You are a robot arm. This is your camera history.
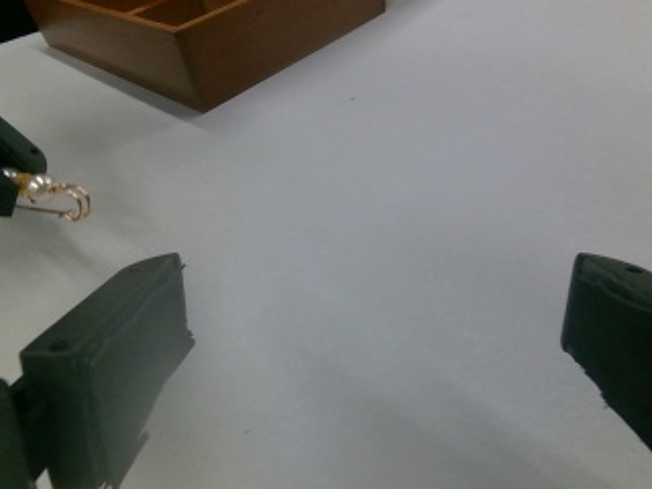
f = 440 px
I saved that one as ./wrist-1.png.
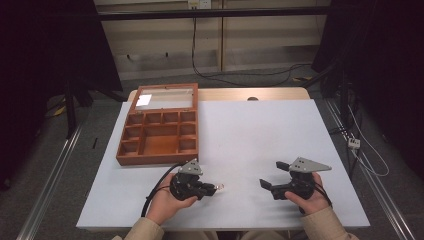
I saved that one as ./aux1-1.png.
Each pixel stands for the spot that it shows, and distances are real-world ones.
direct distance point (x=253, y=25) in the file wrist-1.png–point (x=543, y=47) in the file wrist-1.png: 7.4 in.
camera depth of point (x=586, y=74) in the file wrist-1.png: 9.9 in.
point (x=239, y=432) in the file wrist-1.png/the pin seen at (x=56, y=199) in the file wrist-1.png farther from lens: The pin seen at (x=56, y=199) in the file wrist-1.png.
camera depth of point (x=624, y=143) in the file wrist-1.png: 8.0 in.
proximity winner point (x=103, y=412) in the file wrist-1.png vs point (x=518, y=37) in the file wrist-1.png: Point (x=103, y=412) in the file wrist-1.png.
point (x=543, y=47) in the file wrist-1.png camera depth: 11.1 in.
